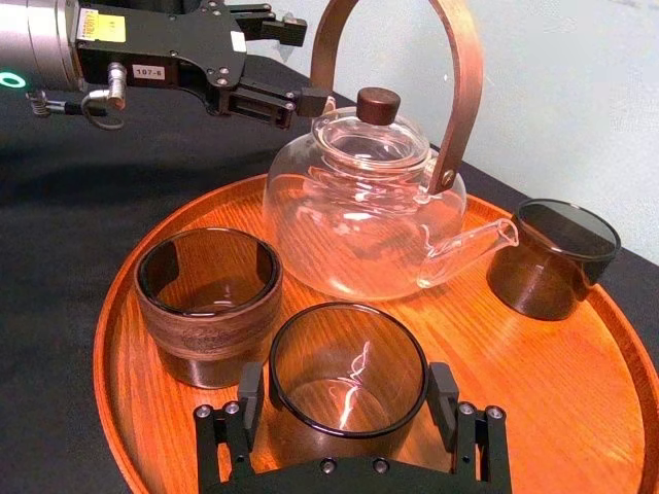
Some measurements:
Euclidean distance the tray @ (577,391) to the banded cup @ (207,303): 0.229 m
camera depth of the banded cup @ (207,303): 0.249 m
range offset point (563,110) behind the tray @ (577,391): 0.160 m
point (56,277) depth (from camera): 0.271 m
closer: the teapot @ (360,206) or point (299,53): the teapot @ (360,206)
